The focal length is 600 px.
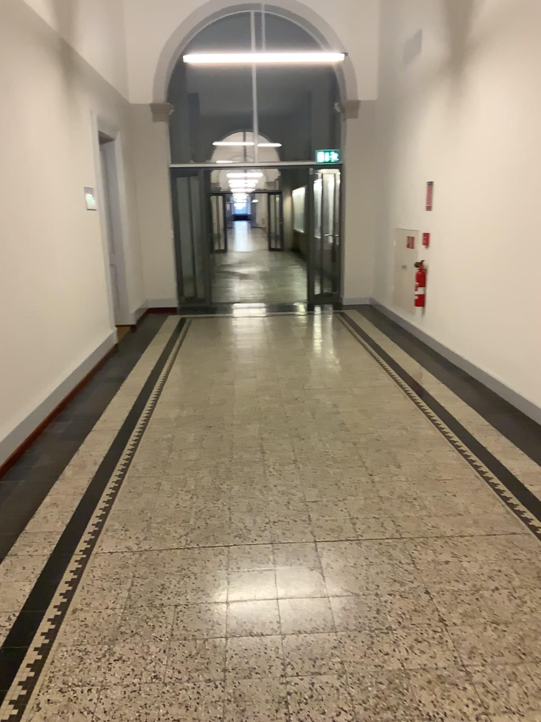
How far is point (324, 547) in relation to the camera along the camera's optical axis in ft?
8.92

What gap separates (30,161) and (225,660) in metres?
3.66

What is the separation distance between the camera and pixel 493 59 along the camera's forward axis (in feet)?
15.2

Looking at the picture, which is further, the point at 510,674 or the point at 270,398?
the point at 270,398

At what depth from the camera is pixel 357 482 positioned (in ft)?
11.1

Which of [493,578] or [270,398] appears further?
[270,398]

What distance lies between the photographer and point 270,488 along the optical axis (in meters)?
3.32

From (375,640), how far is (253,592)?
0.52 m

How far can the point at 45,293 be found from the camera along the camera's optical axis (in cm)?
455

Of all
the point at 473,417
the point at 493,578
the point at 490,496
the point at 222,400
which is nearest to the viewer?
the point at 493,578

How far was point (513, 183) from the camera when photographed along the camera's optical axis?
4.46 meters

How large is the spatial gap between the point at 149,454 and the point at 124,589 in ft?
4.65

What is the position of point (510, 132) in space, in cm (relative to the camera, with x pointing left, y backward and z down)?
(-178, -445, -163)

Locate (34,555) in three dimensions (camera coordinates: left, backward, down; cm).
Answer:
(105, -269, 91)

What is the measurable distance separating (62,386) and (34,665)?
10.0ft

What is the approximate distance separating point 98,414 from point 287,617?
268 centimetres

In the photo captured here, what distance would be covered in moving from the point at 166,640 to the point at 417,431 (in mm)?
2439

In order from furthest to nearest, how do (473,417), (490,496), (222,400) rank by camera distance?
(222,400)
(473,417)
(490,496)

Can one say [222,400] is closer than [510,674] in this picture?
No

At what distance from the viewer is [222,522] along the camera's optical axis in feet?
9.72

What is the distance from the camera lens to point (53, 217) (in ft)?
15.8

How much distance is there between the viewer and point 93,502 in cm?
318

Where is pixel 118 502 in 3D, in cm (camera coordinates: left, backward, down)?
(80, -319, 79)
